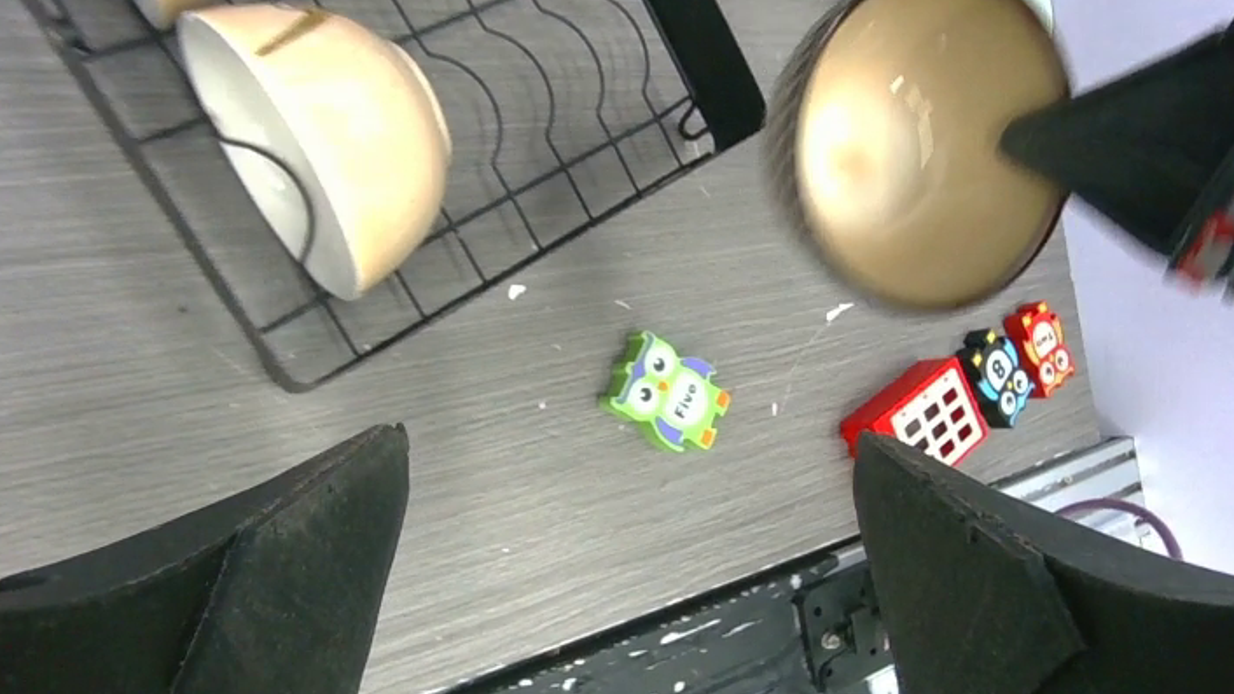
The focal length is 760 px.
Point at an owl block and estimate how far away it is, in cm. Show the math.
Pixel: (665, 397)
Edges: (616, 368), (713, 420)
Apparent size = √((713 − 616)² + (420 − 368)²) = 110 px
Physical size ≈ 6.6 cm
Distance from the camera = focal length × physical size ÷ apparent size = 760 × 6.6 ÷ 110 = 45.6 cm
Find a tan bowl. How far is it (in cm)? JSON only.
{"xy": [315, 93], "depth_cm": 24.8}
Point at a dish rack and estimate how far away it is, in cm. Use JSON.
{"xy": [567, 35], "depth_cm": 42.1}
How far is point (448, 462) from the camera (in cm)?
38.2
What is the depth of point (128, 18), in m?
0.327
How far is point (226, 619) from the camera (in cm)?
8.4
